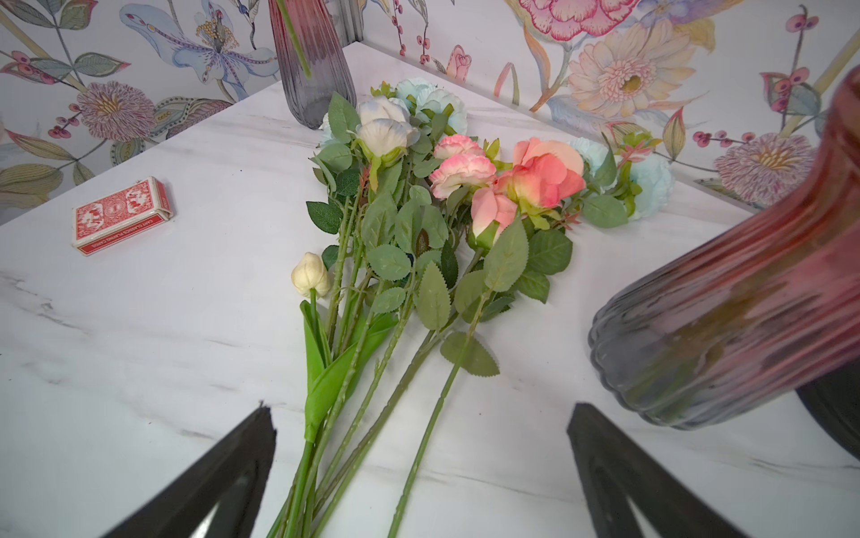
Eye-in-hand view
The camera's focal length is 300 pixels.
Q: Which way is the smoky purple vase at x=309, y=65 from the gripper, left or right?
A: I'd say left.
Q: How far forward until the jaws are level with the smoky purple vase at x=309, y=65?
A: Something like 15.5 in.
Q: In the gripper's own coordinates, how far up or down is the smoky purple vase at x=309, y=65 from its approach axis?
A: Around 4.8 in up, I think.
